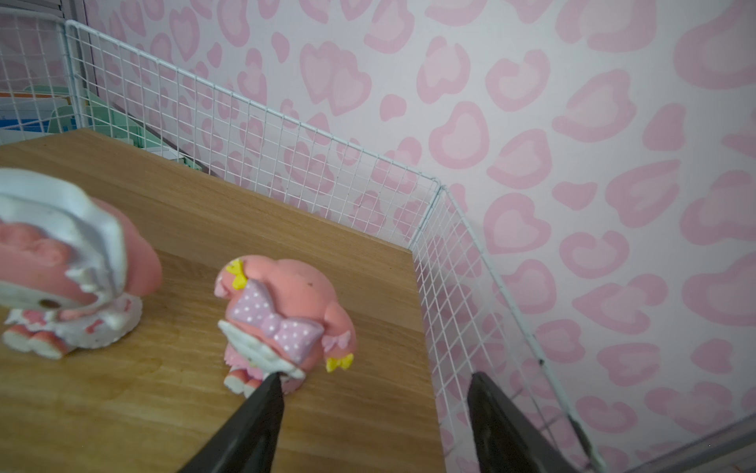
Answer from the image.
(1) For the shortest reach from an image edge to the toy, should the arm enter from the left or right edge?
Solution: Left.
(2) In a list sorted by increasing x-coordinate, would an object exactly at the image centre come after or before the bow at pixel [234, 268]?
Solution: After.
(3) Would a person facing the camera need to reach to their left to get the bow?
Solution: No.
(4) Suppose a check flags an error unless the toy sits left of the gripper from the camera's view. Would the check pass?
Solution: Yes.
